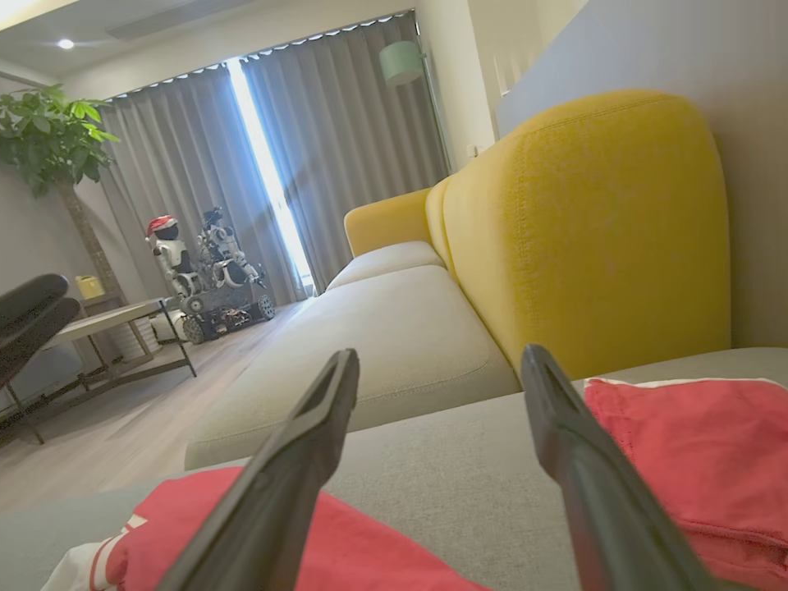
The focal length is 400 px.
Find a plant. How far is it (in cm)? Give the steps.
Location: (43, 135)
Edges: (23, 180), (67, 97)
Apparent size = sqrt((67 - 23)^2 + (180 - 97)^2) = 94 px
Real size ≈ 65.2 cm
Depth = focal length * real size / apparent size = 400 * 65.2 / 94 = 277.4 cm
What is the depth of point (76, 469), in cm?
146.4
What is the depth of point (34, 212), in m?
2.737
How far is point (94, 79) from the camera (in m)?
3.269
